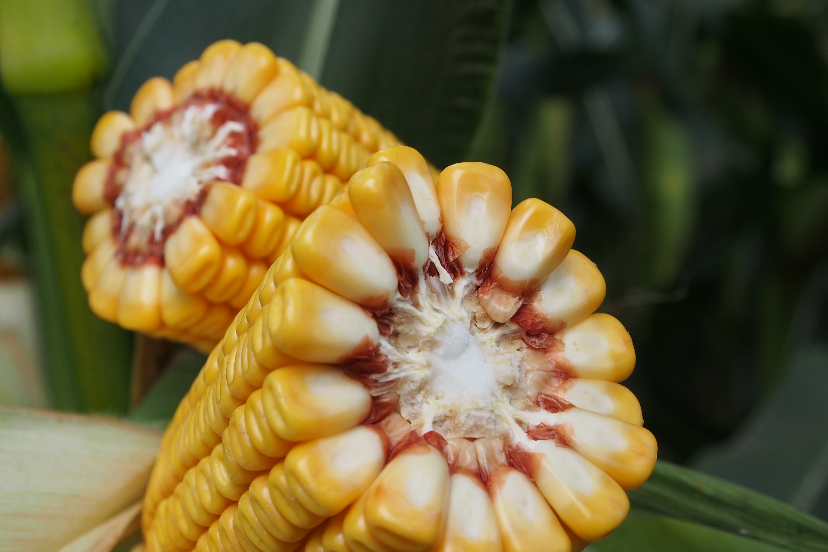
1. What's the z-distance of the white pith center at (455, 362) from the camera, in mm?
Roughly 128 millimeters from the viewpoint.
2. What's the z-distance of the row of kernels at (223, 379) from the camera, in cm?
13.8 centimeters from the camera.
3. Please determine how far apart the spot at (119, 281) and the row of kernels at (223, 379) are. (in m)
Around 0.041 meters.
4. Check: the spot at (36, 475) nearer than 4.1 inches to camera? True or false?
False.
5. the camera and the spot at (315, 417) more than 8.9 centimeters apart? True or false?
True.
